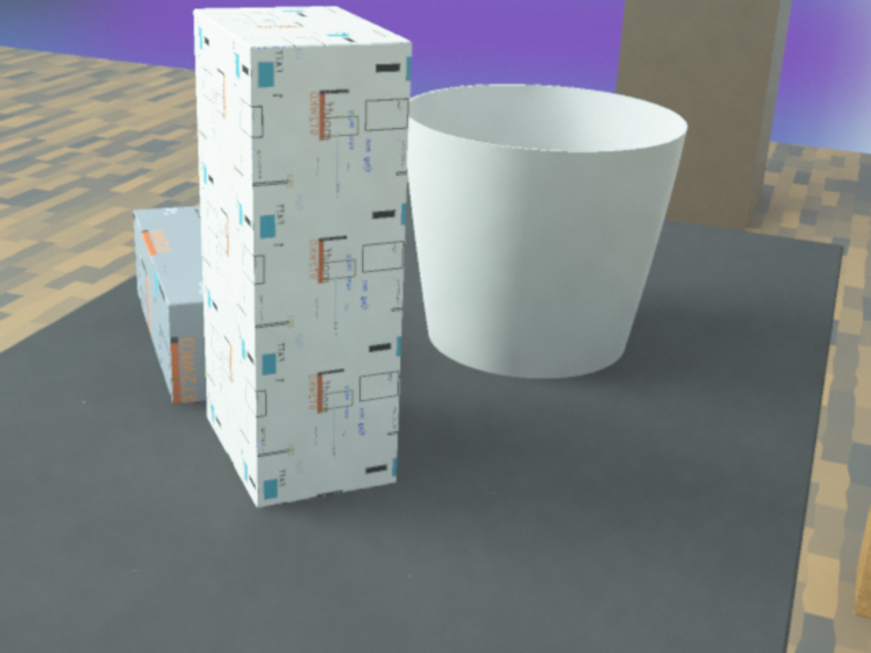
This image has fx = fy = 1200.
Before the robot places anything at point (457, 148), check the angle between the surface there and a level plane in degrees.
85°
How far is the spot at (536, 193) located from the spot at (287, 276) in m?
0.20 meters
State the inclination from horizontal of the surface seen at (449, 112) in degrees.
85°
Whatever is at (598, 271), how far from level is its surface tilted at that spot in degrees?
81°
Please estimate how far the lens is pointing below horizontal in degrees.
23°
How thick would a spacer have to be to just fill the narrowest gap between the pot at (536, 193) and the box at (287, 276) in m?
0.08 meters
